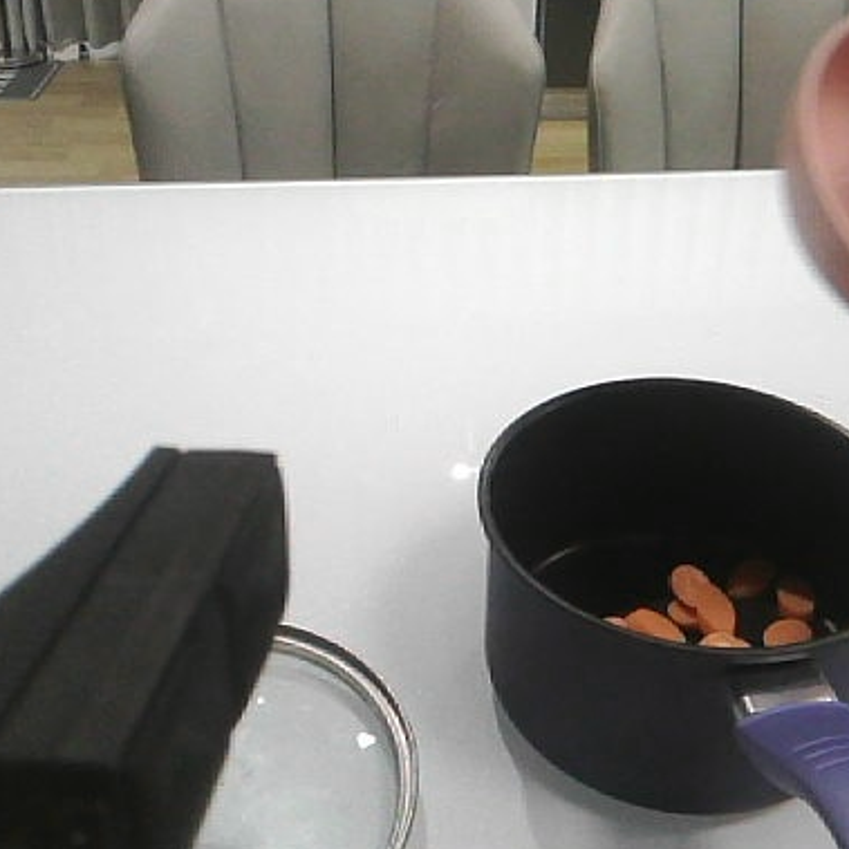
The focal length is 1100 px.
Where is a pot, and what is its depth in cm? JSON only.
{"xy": [619, 482], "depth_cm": 51.5}
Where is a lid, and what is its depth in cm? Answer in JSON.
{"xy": [321, 767], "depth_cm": 40.9}
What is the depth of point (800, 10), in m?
1.455
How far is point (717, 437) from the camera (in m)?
0.501
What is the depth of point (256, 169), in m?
1.373
